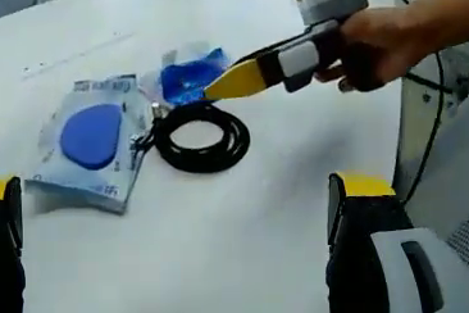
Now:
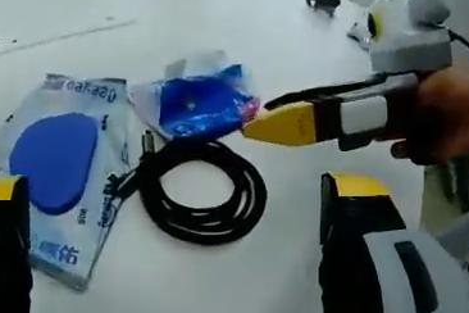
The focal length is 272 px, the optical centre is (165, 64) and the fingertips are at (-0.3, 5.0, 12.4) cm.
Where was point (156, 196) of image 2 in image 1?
[168, 147]
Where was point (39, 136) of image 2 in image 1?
[77, 123]
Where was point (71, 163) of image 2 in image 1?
[104, 136]
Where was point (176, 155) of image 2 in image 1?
[179, 118]
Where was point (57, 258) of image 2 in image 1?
[103, 192]
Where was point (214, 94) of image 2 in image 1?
[203, 73]
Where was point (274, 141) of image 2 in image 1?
[236, 95]
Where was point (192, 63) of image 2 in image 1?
[182, 52]
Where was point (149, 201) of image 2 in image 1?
[163, 151]
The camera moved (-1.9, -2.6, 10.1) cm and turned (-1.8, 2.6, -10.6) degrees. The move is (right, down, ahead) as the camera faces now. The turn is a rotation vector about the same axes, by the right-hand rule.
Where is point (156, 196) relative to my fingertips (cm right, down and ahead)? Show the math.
Same point in image 1: (168, 147)
Lens distortion: too large to triangulate
Depth ~ 19.5 cm
Right of the camera ~ -0.7 cm
Down from the camera ~ 10.3 cm
From the fingertips = (right, down, depth) - fingertips = (-0.7, 10.3, 19.5) - (-0.3, 5.0, 12.4) = (-0.4, 5.3, 7.1) cm
Would closing now pinch that exact spot? no
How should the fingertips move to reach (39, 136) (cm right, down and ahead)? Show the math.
Same point in image 1: (77, 123)
Lens distortion: too large to triangulate
Depth ~ 22.9 cm
Right of the camera ~ -11.8 cm
Down from the camera ~ 6.7 cm
From the fingertips = (right, down, depth) - fingertips = (-11.8, 6.7, 22.9) - (-0.3, 5.0, 12.4) = (-11.5, 1.7, 10.5) cm
Would closing now pinch that exact spot? no
